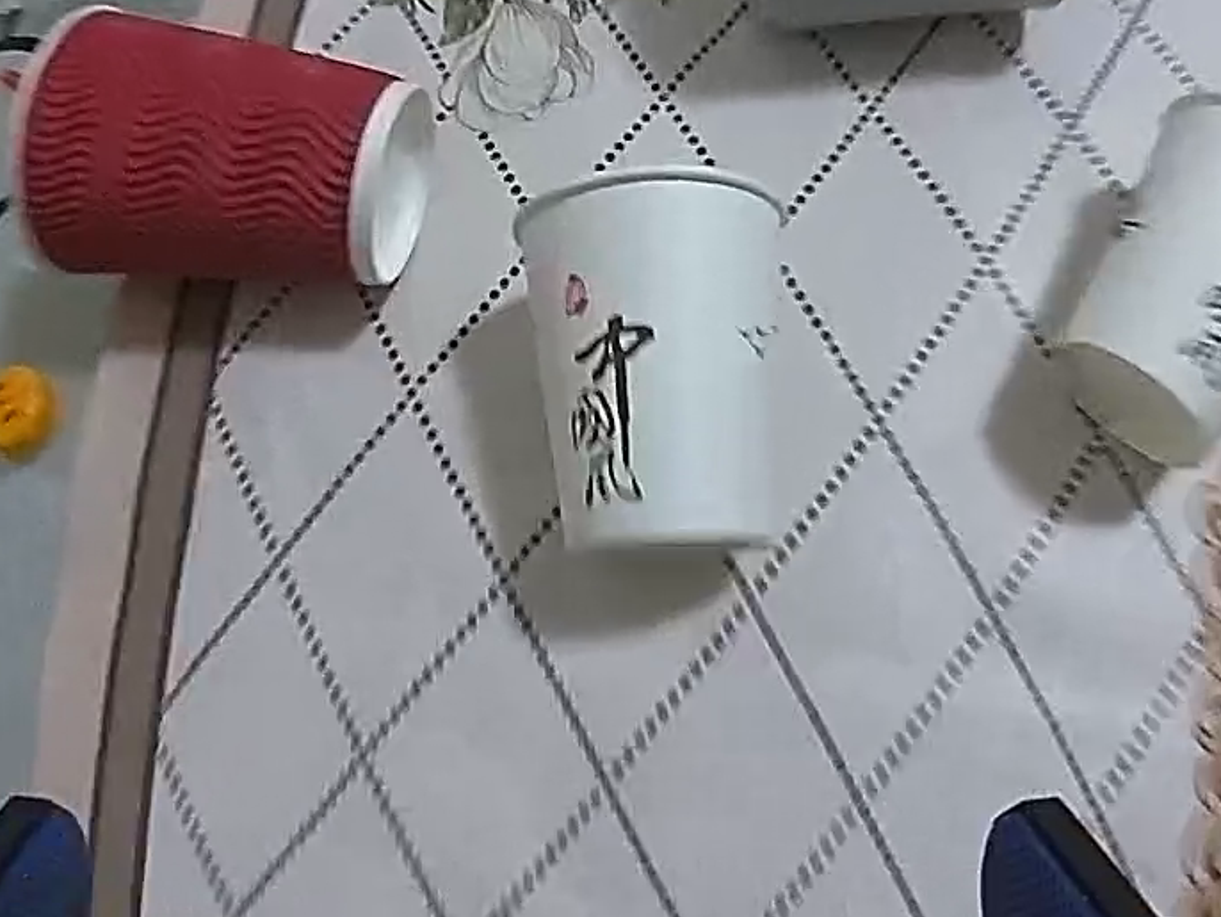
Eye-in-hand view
To slide the red ribbed cup near (209,168) away from the white paper cup near (657,365), which way should I push it, left or right, from the camera's view?
Answer: left
Reading the scene left to right like a line of text, which comes first, the red ribbed cup near (209,168) or the white paper cup near (657,365)?
Answer: the red ribbed cup
